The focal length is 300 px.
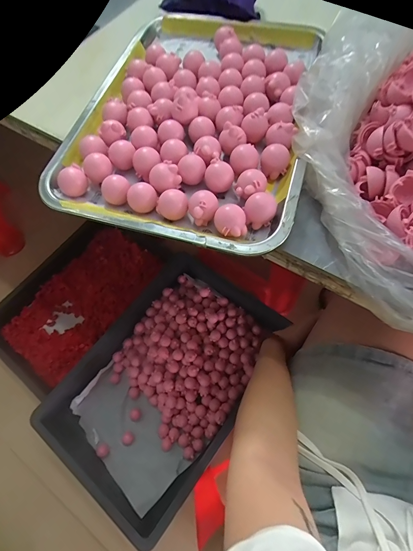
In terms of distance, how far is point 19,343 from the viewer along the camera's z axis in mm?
1006

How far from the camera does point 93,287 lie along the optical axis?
103.9 centimetres

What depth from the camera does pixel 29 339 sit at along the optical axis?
1022 mm

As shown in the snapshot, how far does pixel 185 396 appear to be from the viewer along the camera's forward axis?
0.777 metres

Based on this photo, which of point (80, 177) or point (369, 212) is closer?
point (369, 212)

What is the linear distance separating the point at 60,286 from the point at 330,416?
98.8 cm

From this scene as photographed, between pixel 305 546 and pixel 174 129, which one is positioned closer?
pixel 305 546

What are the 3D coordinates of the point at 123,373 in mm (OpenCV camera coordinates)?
(-242, 283, 861)

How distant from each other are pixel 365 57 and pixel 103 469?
2.986 ft

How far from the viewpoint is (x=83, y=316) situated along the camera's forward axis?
1.041m

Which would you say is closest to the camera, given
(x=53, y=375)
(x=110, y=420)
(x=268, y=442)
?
(x=268, y=442)

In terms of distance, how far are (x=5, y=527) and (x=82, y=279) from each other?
72.9cm

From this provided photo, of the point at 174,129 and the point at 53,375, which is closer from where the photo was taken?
the point at 174,129

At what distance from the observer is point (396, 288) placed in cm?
23.6

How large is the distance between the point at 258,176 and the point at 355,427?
31.0 cm

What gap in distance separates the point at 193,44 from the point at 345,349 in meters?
0.468

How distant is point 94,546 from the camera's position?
0.796 meters

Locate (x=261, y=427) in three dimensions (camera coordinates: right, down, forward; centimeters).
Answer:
(5.9, 16.2, 31.5)

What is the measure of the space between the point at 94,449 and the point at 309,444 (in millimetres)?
637

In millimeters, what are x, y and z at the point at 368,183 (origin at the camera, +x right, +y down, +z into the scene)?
(146, -84, 269)

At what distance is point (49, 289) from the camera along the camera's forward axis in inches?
42.03

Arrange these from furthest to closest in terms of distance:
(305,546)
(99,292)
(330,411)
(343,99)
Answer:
1. (99,292)
2. (330,411)
3. (343,99)
4. (305,546)

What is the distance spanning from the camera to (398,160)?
0.877 feet
